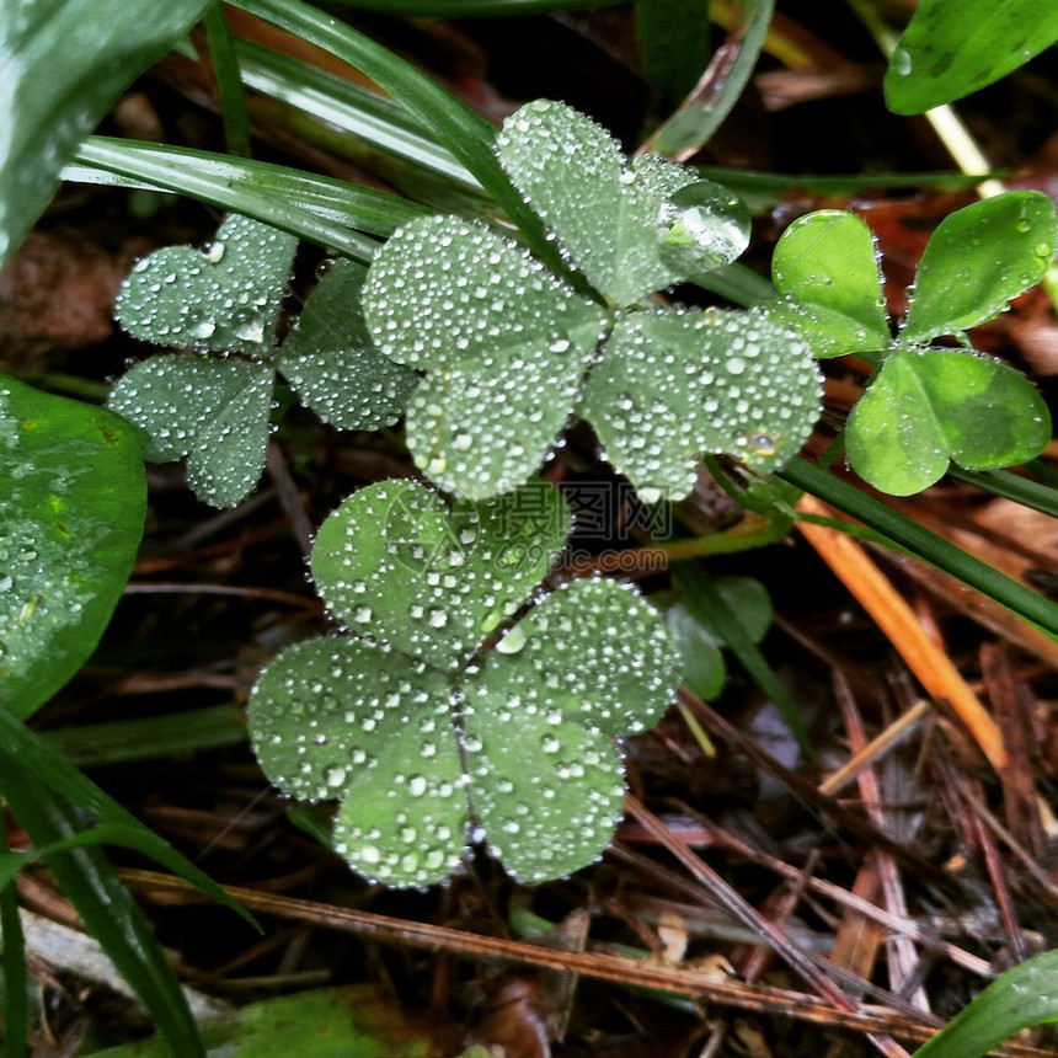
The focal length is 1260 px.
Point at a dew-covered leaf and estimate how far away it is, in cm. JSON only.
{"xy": [564, 723], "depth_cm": 7.3}
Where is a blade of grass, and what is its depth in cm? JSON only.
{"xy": [260, 193], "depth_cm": 7.3}
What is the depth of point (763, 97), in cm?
10.0
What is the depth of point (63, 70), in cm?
6.1
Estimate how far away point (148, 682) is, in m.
0.095
